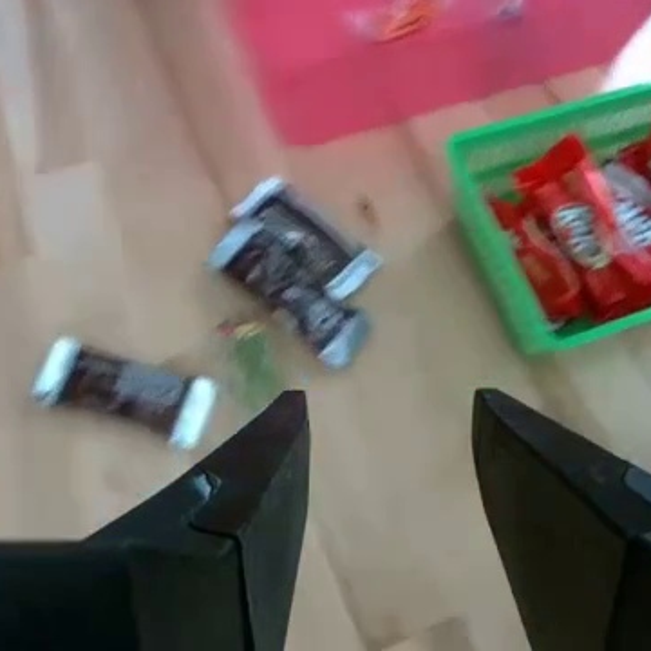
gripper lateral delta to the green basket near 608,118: right: 4.7 inches
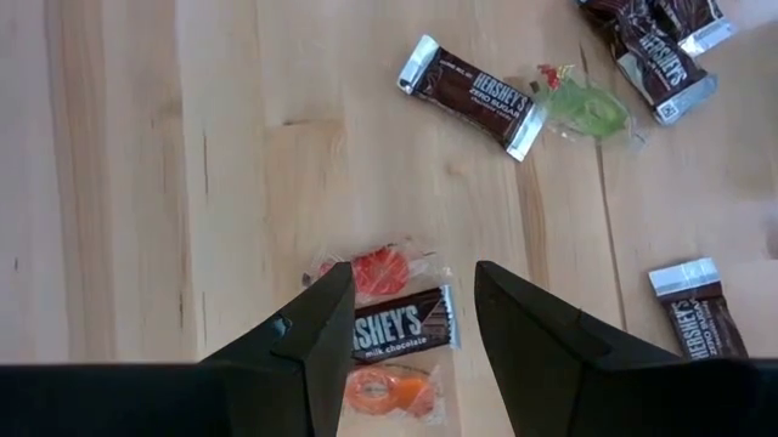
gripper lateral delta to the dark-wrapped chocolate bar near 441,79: right: 0.7 inches
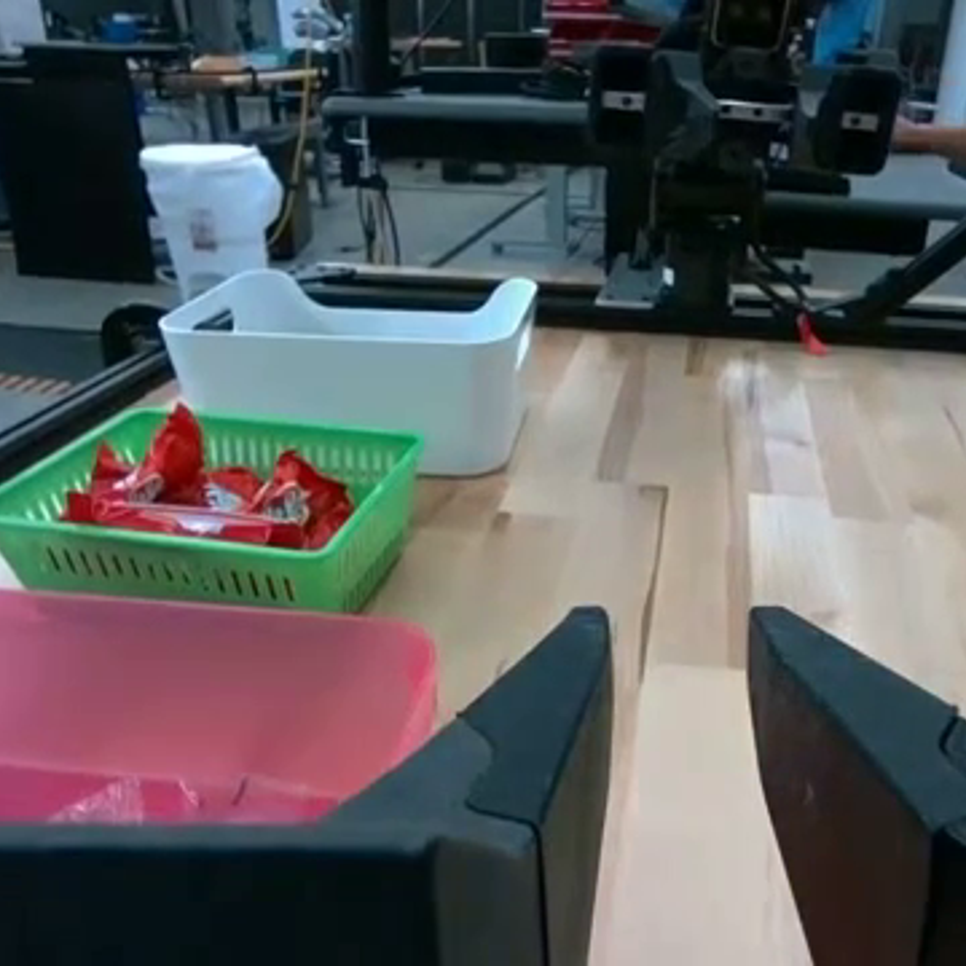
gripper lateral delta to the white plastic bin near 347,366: left: 5.7 inches
